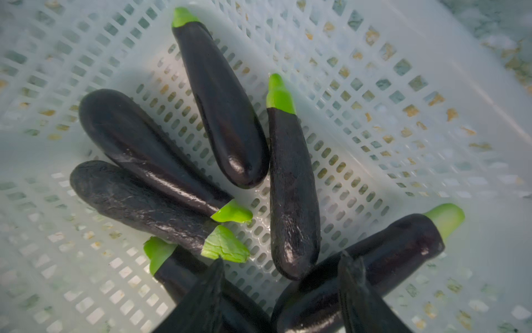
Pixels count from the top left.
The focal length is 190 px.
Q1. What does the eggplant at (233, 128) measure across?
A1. 3.7 cm.

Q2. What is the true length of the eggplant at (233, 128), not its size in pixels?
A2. 13.8 cm.

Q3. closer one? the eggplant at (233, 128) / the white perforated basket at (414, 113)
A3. The white perforated basket.

